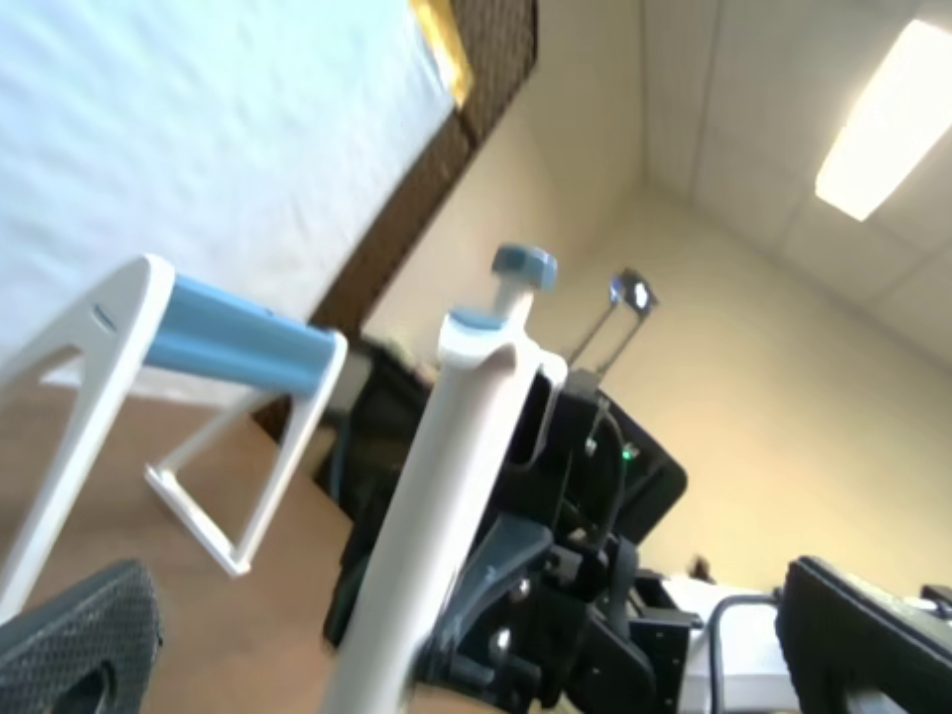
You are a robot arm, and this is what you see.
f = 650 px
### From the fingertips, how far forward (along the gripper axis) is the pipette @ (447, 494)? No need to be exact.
Roughly 6 centimetres.

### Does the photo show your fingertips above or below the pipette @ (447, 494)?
In the photo, the fingertips are below the pipette @ (447, 494).

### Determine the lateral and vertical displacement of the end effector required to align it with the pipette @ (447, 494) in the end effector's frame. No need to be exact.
1 centimetre left, 3 centimetres down.

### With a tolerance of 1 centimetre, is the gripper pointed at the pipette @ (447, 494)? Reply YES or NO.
NO.

